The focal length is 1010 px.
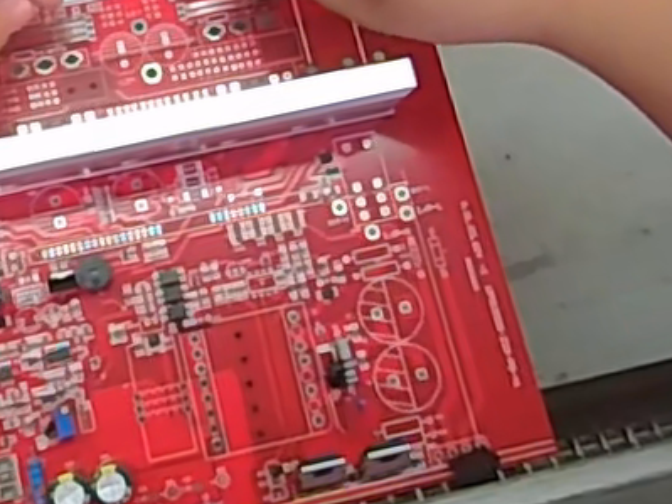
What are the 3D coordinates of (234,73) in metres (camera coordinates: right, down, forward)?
(-0.037, -0.065, 0.363)

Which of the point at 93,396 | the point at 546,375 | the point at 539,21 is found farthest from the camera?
the point at 546,375

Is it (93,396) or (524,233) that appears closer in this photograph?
(93,396)

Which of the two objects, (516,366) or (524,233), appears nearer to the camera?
(516,366)

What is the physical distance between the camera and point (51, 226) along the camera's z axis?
344 millimetres

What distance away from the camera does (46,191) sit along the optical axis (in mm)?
344

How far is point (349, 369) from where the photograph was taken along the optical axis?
351 mm

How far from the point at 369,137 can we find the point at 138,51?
0.090m

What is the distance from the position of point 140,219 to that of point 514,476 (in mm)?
151

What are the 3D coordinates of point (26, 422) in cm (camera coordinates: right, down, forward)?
(-10.3, 5.7, 33.4)

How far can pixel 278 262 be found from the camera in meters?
0.356

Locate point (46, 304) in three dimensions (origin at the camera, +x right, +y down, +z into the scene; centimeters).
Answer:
(-9.9, 1.8, 34.0)

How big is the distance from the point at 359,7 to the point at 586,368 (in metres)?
0.235

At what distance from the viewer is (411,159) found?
36.9 centimetres

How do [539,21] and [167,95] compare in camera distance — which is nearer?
[539,21]

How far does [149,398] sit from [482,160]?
0.220 meters

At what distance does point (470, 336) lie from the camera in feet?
1.193

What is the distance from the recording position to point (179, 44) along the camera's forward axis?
36.0 cm

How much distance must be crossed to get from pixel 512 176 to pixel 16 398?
0.867 feet

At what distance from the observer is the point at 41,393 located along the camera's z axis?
1.104 feet

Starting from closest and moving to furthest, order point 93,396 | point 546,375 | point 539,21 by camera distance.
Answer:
point 539,21
point 93,396
point 546,375

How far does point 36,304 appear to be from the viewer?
1.113 ft
